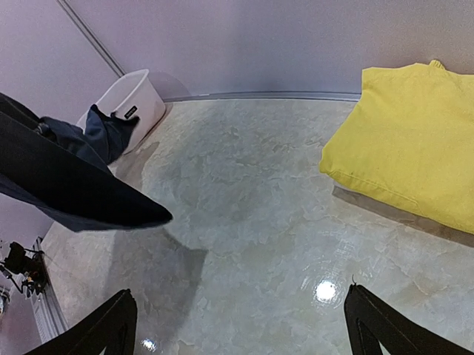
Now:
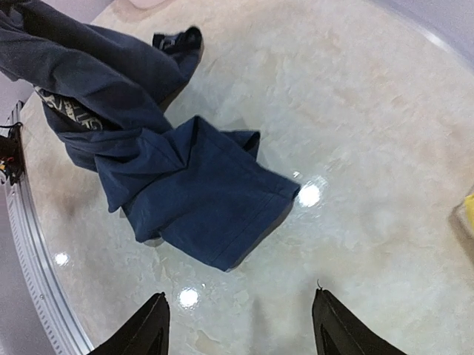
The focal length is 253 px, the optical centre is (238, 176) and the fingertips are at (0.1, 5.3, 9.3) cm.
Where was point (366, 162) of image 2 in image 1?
[262, 189]
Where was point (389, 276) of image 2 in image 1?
[300, 248]
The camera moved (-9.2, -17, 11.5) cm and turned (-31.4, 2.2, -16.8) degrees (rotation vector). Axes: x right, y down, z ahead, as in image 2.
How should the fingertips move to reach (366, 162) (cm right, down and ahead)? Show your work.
Match in image 1: (262, 189)
Lens distortion: large, but it mostly cancels out here
Corrected for the turn = (262, 189) rotated by (31.4, -2.2, 16.8) degrees = (272, 48)
Parallax in y = 48 - 162 = -114 px
Pixels from centre = 48 - 176 = -128 px
Depth = (focal length · move down - pixels from centre · move ahead) / parallax = (253 · (-17) - (-128) · 11.5) / (-114) = (-4301 - (-1472)) / (-114) = -2829 / (-114) = 24.8 cm
Right of the camera ≈ 13.9 cm
Down from the camera ≈ -1.5 cm
Offset = (right, down, depth) - fingertips = (13.9, -1.5, 24.8) - (0.1, 5.3, 9.3) = (13.8, -6.8, 15.5) cm
Between the fingers? no
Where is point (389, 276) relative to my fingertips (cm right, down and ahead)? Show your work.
Match in image 1: (300, 248)
Lens distortion: too large to triangulate
Estimated depth ≈ 21.7 cm
Right of the camera ≈ 15.7 cm
Down from the camera ≈ 10.4 cm
Offset = (right, down, depth) - fingertips = (15.7, 10.4, 21.7) - (0.1, 5.3, 9.3) = (15.6, 5.1, 12.4) cm
Between the fingers? no
